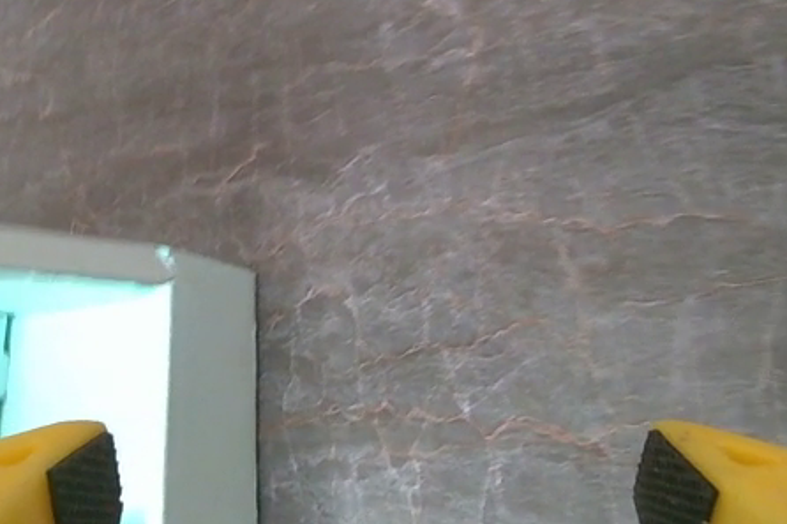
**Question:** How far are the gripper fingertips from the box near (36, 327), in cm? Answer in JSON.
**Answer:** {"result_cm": 25.5}

